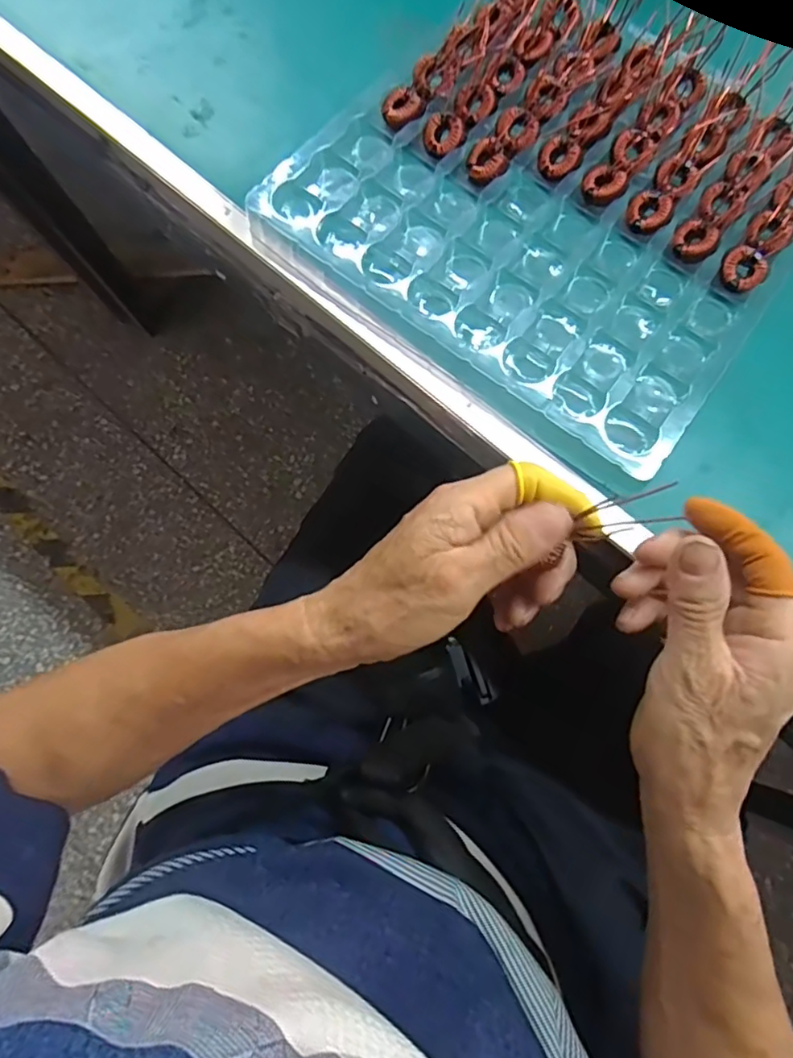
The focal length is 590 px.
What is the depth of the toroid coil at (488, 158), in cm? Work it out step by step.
Endpoints: (466, 172), (505, 145)
Physical size ≈ 3.0 cm
Size in the image = √((505 - 466)² + (172 - 145)²) = 47 px
Distance = focal length · physical size / size in the image = 590 · 3.0 / 47 = 37.7 cm
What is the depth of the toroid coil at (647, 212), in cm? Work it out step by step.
Endpoints: (625, 211), (674, 211)
Physical size ≈ 3.1 cm
Size in the image = 674 - 625 = 49 px
Distance = focal length · physical size / size in the image = 590 · 3.1 / 49 = 37.3 cm
